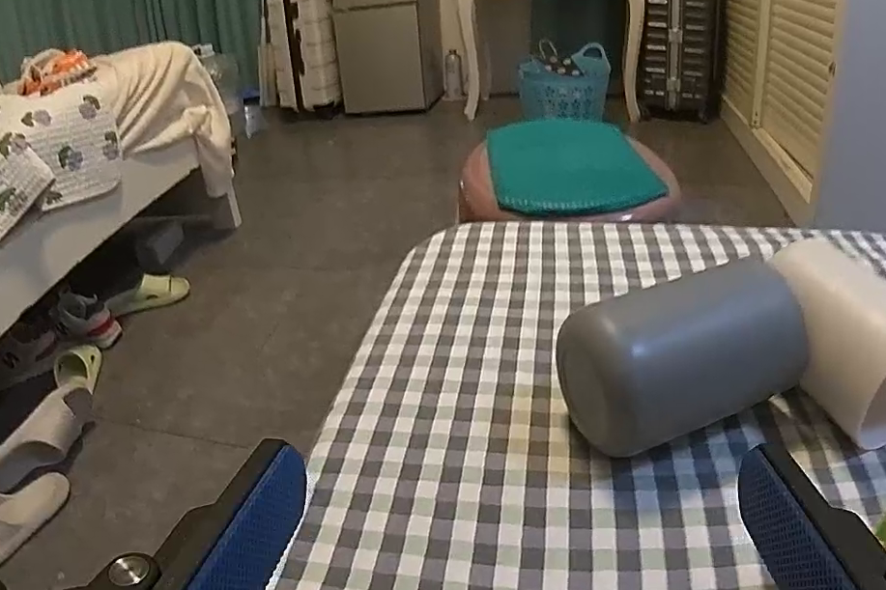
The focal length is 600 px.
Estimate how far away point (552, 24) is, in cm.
252.5
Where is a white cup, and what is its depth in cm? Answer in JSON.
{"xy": [882, 354], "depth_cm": 22.1}
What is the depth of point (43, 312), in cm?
108.6
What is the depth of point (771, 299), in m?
0.252
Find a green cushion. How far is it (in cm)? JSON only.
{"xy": [544, 166], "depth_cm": 69.4}
